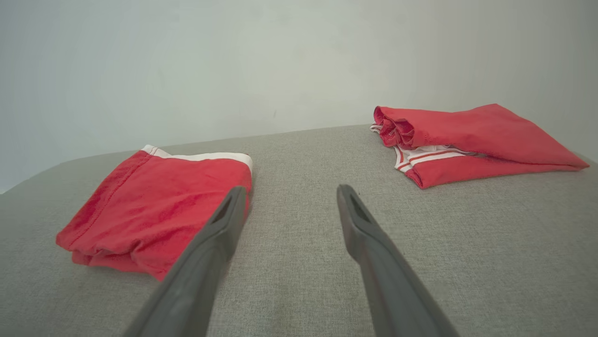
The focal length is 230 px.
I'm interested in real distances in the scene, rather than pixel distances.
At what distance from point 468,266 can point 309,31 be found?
1.790 ft

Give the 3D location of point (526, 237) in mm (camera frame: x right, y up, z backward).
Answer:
(196, -43, -190)

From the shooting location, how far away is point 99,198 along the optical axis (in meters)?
0.234

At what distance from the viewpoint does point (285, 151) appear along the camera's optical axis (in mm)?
373

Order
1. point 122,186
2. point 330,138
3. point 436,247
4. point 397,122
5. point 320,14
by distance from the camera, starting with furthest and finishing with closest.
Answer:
point 320,14 → point 330,138 → point 397,122 → point 122,186 → point 436,247

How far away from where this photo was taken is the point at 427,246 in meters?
0.195

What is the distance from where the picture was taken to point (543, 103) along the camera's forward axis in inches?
21.90

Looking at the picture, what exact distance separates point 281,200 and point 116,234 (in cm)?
15.6

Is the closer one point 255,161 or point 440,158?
point 440,158

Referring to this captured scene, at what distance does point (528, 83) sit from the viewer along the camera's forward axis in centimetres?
53.4

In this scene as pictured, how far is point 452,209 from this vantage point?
8.80 inches

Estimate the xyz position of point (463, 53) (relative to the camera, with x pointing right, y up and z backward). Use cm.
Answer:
(38.0, 30.9, -51.5)

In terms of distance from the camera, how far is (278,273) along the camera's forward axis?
0.193 m

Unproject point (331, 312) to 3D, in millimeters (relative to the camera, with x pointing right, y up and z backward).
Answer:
(23, -91, -165)

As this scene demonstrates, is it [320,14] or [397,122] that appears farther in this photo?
[320,14]

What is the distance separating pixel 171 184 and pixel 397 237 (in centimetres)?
23.6

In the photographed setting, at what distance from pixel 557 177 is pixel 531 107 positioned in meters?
0.487

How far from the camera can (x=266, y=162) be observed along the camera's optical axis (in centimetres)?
34.7

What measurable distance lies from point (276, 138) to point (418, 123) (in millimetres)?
244

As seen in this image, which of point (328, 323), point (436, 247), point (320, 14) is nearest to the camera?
point (328, 323)

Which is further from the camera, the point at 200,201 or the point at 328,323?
the point at 200,201

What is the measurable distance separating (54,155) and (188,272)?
102.0 centimetres

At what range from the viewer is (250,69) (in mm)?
565
